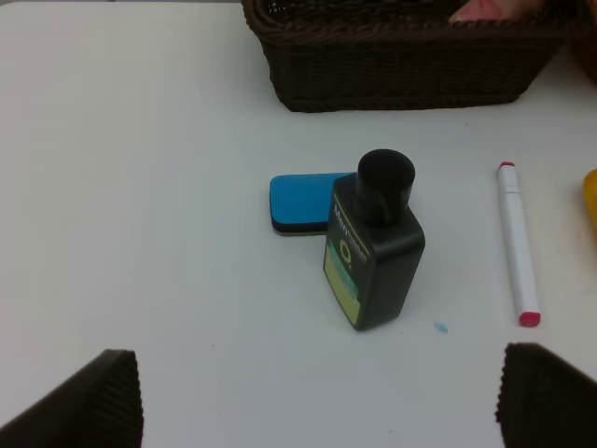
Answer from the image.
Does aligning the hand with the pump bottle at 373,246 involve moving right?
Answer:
yes
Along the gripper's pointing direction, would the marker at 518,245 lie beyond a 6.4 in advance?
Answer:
yes
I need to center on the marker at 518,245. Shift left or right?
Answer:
right
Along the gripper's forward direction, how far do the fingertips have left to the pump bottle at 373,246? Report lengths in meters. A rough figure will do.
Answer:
0.19 m
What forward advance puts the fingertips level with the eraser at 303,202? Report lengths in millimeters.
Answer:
315 mm
